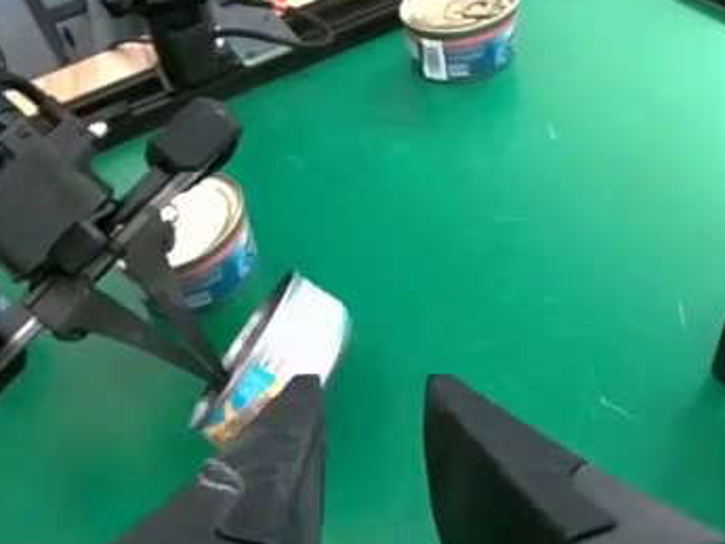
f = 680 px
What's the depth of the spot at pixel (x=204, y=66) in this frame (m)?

0.544 m

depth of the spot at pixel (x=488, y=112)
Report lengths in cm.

48.3 cm

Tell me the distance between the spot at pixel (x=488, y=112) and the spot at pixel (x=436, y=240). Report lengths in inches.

5.0 in

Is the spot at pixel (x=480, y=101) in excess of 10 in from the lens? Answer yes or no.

Yes

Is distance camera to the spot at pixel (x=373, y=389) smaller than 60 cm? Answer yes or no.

Yes

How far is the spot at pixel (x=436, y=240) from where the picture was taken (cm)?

40.6 cm

